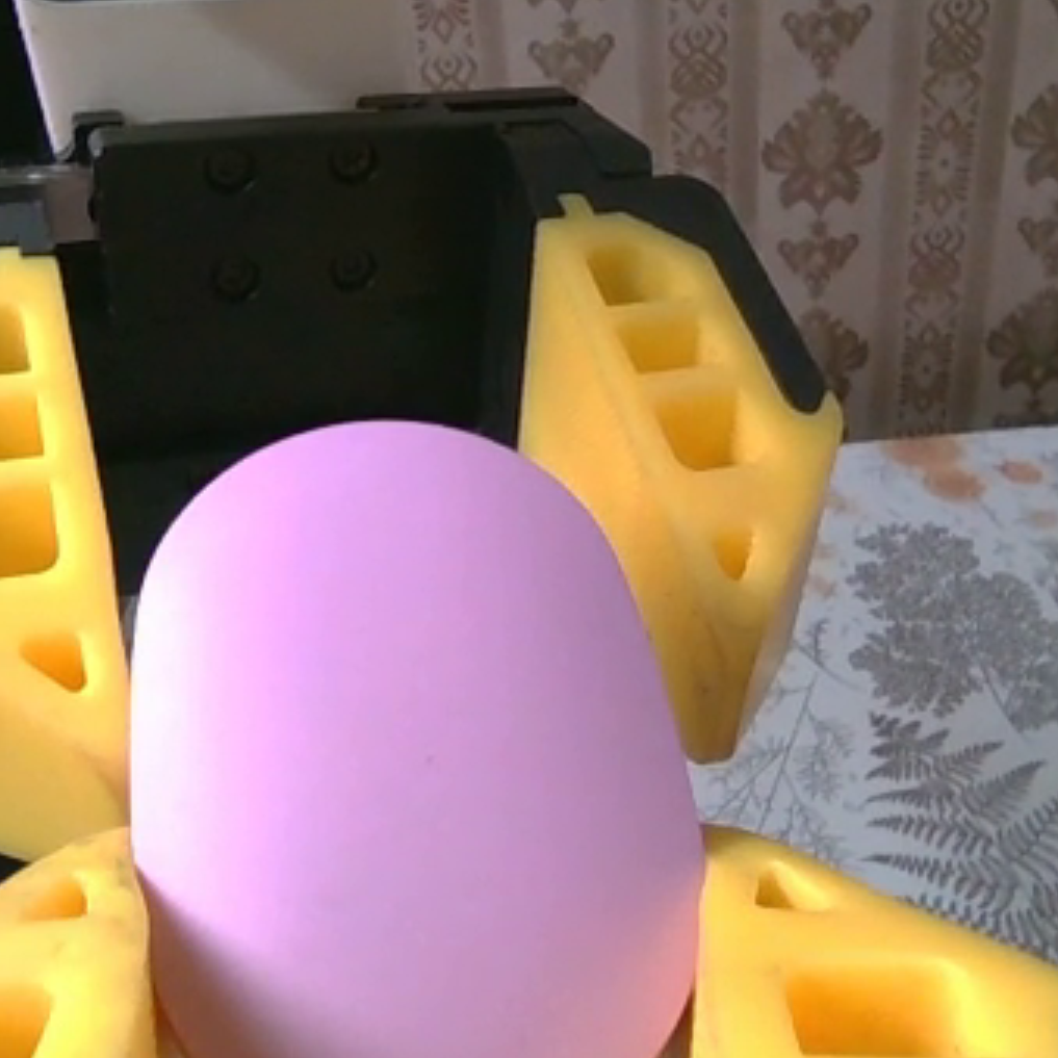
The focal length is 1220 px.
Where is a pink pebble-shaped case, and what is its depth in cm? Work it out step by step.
Location: (416, 822)
Edge pixels: (139, 855), (680, 764)
Size in the image = sqrt((680 - 139)**2 + (855 - 764)**2) = 549 px
True size ~ 3.8 cm
Depth = focal length * true size / size in the image = 1220 * 3.8 / 549 = 8.4 cm
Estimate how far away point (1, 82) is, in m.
0.223
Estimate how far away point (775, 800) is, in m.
0.509
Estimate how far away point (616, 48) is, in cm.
69.0
